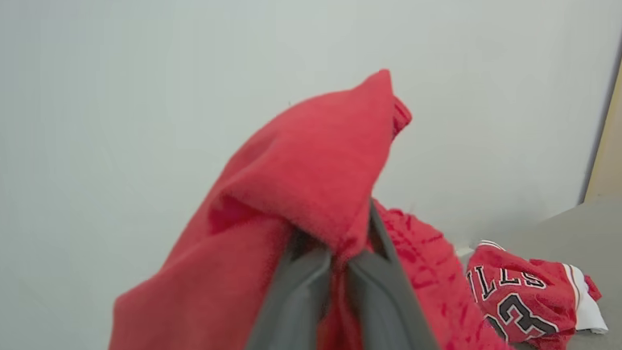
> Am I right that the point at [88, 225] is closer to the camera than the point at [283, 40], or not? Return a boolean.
true
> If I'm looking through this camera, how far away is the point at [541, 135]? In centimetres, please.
about 120.7 cm
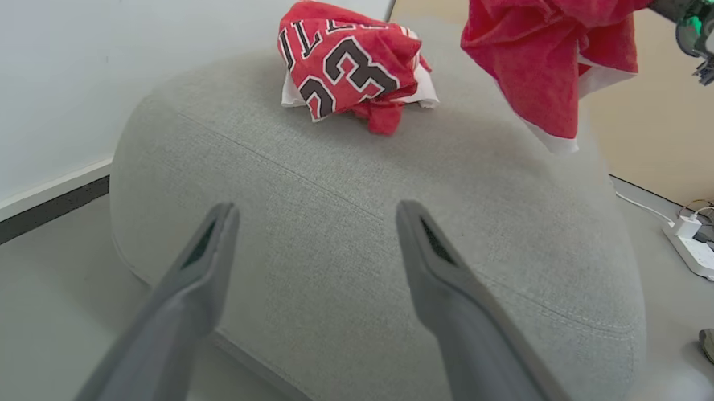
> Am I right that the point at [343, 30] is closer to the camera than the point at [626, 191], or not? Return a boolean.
true
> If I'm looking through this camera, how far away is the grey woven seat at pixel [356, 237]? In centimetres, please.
about 33.3 cm
